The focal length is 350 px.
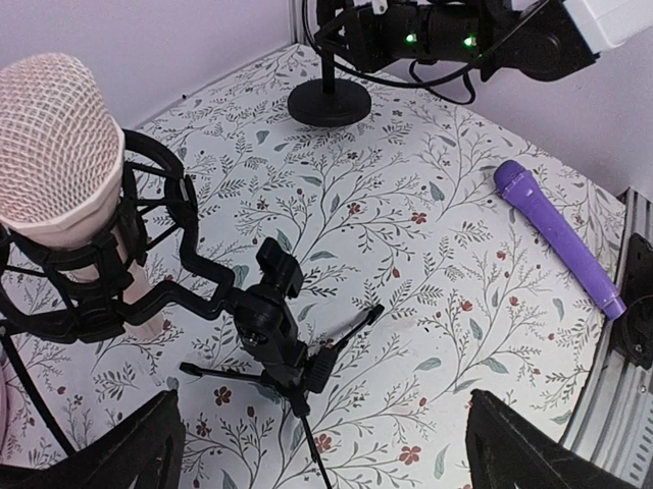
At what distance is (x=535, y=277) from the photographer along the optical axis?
337mm

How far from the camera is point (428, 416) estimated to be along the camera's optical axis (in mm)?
263

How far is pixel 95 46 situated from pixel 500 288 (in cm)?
63.2

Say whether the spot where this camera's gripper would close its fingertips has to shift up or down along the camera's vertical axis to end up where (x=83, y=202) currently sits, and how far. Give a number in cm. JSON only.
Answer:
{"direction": "up", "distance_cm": 6.2}

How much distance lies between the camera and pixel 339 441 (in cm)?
25.4

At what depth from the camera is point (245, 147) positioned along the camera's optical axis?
1.519 ft

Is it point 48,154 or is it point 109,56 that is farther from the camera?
point 109,56

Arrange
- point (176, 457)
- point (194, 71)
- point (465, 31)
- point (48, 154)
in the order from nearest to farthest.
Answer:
point (48, 154)
point (176, 457)
point (465, 31)
point (194, 71)

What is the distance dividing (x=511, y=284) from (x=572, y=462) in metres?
0.321

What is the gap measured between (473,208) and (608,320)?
0.218 metres

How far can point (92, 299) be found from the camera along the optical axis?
0.103 m

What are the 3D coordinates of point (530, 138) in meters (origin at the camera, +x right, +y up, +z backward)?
(0.356, 0.176, -0.510)

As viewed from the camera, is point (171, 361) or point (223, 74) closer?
point (171, 361)

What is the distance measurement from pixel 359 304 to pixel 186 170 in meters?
0.292

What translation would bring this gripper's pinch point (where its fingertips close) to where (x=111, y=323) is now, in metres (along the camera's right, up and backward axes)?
(-0.072, 0.024, -0.007)

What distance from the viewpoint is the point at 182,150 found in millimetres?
465

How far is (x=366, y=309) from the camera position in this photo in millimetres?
325

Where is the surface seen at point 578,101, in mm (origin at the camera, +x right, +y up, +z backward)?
(395, 215, -410)

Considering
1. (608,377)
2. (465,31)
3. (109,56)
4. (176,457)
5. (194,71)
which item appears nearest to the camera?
(176,457)

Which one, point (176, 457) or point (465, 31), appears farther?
point (465, 31)

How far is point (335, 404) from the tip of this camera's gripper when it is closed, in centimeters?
20.0

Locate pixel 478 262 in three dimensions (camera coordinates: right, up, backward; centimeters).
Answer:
(16.7, -2.4, -35.1)

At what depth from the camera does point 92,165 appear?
0.079 m

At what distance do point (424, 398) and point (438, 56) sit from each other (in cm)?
30.6

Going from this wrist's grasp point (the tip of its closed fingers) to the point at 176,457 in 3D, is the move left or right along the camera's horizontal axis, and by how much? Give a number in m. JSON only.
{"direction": "left", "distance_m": 0.045}

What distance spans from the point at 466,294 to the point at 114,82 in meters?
0.584

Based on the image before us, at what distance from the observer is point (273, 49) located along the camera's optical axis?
67.0cm
